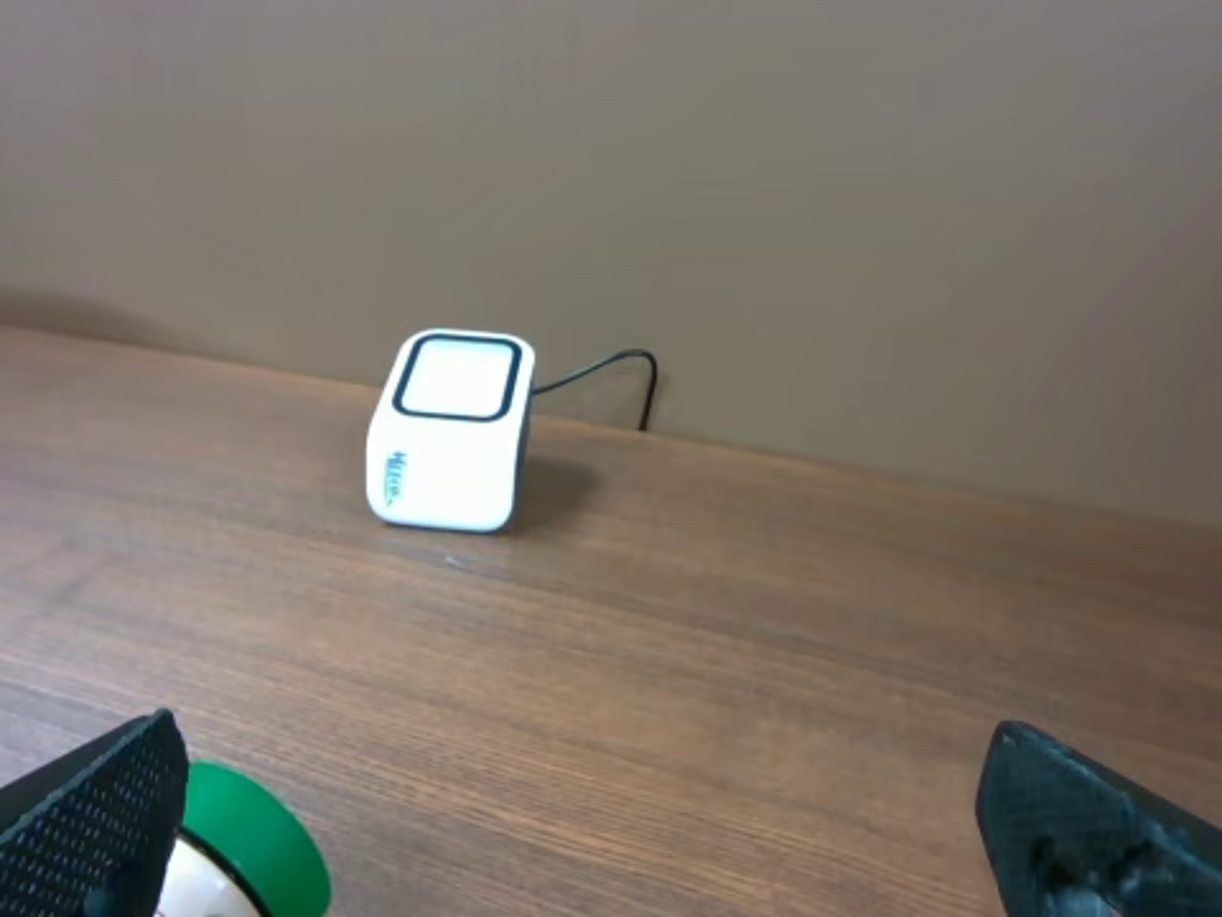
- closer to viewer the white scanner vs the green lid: green lid
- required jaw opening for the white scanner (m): 0.09
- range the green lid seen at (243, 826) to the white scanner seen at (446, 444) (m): 0.27
